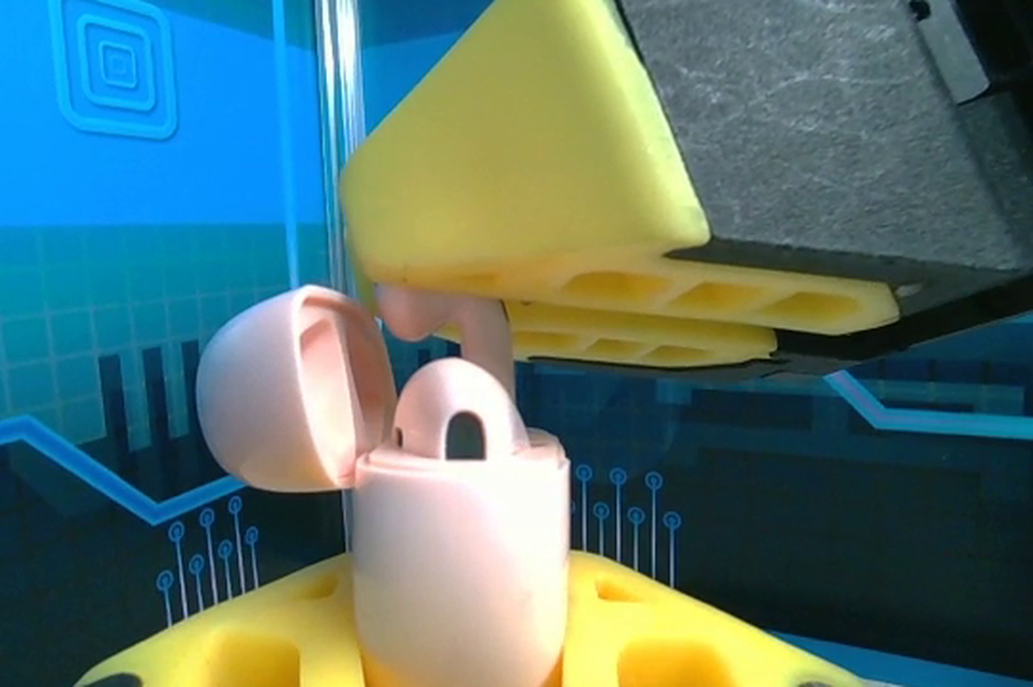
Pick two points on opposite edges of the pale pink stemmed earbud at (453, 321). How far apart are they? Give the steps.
Physical size ≈ 1.7 cm
Endpoints: (384, 284), (512, 353)
Size in the image = √((512 − 384)² + (353 − 284)²) = 145 px
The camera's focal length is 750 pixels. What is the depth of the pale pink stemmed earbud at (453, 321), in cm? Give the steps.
Distance = focal length × physical size / size in the image = 750 × 1.7 / 145 = 8.8 cm
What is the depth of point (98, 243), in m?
0.600
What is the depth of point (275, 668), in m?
0.068
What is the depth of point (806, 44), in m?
0.071
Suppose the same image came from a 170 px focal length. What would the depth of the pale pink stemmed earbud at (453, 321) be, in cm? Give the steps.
Distance = focal length × physical size / size in the image = 170 × 1.7 / 145 = 2.0 cm
